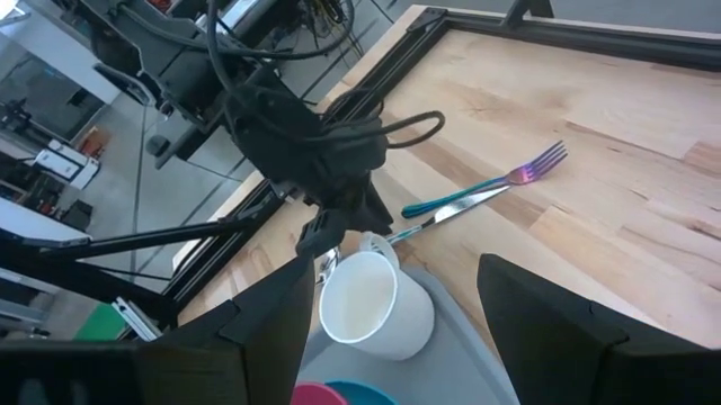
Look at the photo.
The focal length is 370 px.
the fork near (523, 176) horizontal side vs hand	right
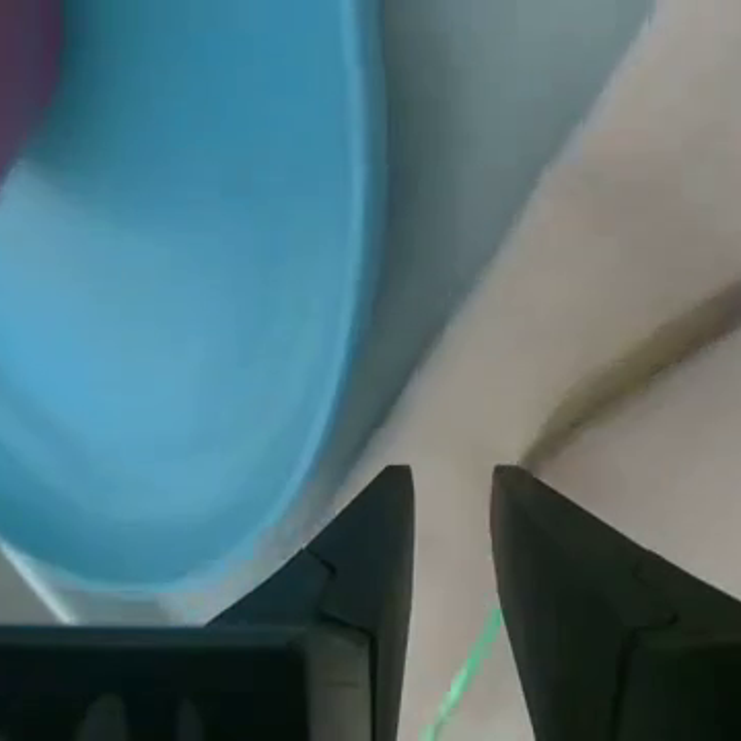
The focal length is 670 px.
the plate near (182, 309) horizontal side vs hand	left
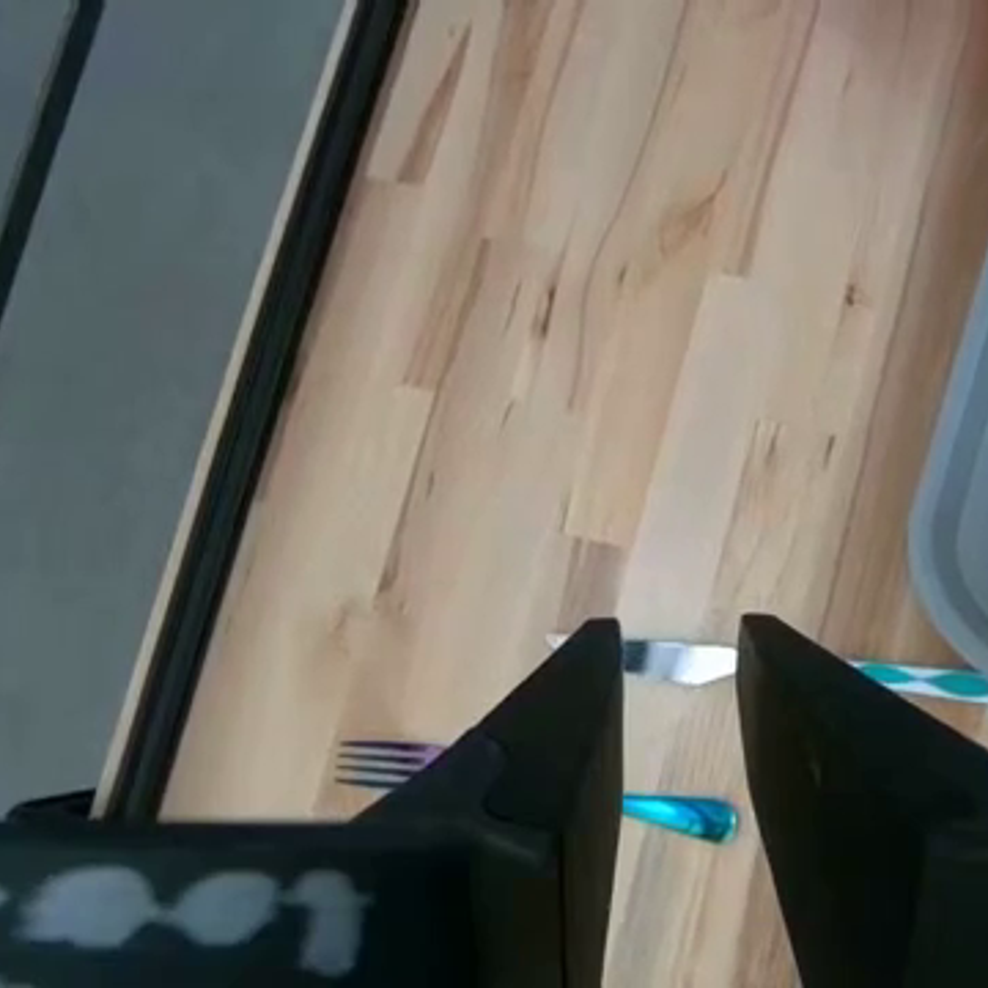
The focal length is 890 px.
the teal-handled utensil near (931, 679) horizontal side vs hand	right
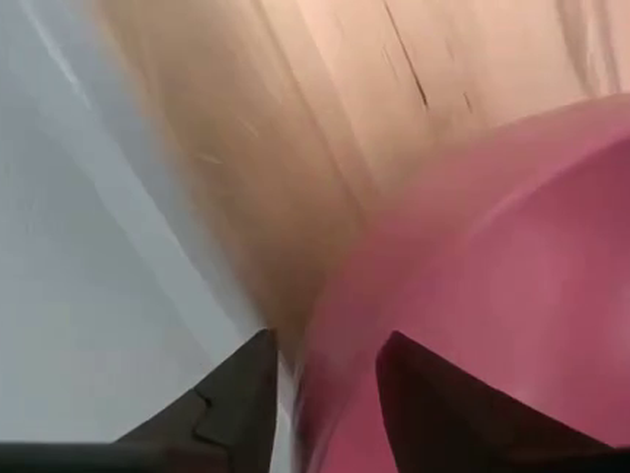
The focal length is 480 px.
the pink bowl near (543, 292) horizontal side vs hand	right
